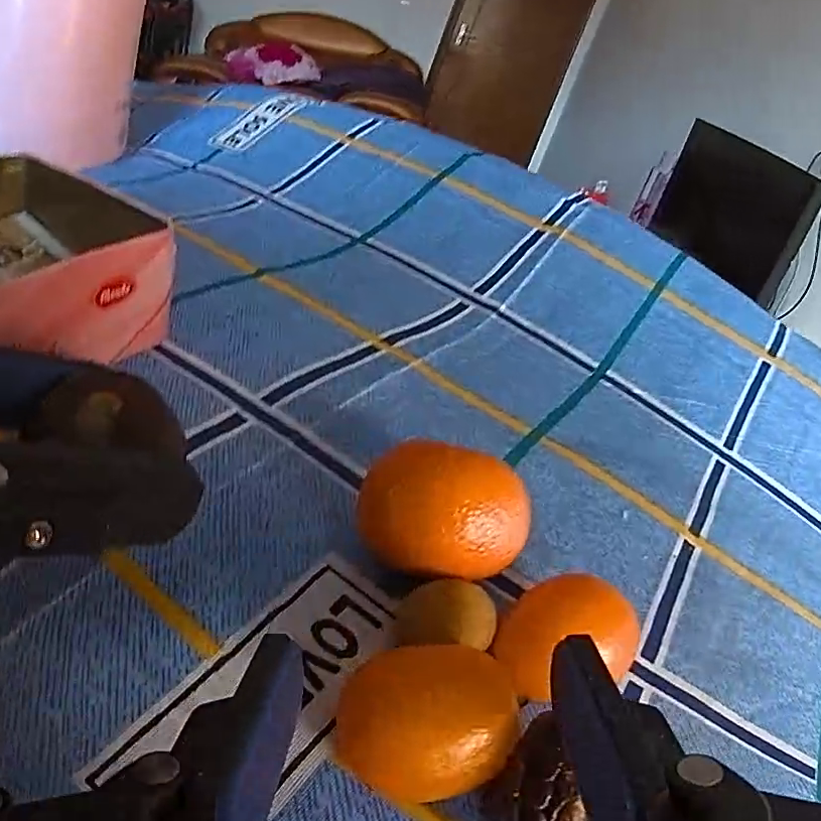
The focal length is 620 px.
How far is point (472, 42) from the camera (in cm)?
339.0
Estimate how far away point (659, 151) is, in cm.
227.9
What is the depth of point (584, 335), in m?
0.315
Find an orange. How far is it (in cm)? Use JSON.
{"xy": [440, 511], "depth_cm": 15.6}
